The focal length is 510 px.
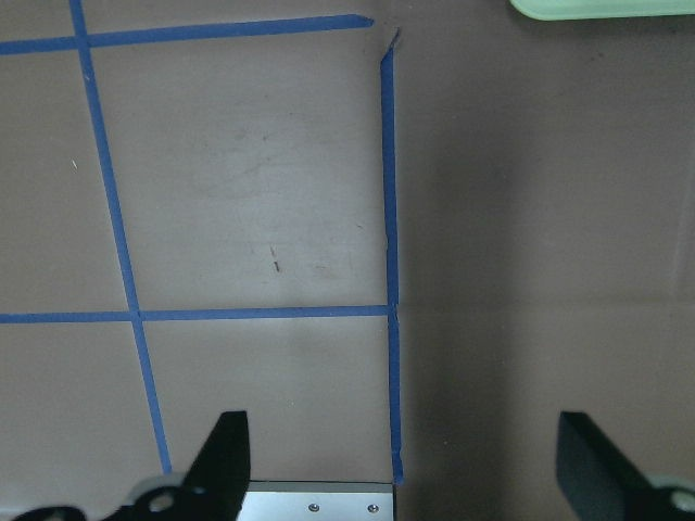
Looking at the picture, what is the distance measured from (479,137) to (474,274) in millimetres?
117

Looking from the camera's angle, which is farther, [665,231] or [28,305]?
[28,305]

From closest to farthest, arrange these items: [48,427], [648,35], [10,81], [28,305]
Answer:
[648,35] < [10,81] < [28,305] < [48,427]

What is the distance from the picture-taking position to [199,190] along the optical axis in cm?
43.5

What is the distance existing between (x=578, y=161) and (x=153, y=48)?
349 mm

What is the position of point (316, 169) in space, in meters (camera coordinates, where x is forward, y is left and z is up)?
(0.423, 0.033, 0.075)

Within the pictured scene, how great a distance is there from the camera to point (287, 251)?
1.470 feet

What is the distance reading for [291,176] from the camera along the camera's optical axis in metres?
0.43

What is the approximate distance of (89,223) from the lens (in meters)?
0.45

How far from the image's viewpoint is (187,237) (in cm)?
45.0

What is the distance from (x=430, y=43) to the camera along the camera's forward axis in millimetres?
386

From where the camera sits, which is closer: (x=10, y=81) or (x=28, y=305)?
(x=10, y=81)

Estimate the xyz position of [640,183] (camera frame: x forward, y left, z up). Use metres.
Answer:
(0.410, -0.230, 0.062)

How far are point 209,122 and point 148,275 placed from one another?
15.3 centimetres

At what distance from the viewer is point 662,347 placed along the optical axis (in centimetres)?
45.6

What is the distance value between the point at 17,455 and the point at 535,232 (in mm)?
579

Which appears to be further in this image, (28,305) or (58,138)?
(28,305)

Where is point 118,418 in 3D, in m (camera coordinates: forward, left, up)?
(0.520, 0.244, -0.162)

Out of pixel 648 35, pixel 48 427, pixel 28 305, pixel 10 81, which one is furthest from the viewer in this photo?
pixel 48 427

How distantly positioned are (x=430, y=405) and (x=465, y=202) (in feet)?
0.66

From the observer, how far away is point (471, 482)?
20.36 inches

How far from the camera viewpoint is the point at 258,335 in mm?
478

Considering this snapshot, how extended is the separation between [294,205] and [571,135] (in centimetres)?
23.2
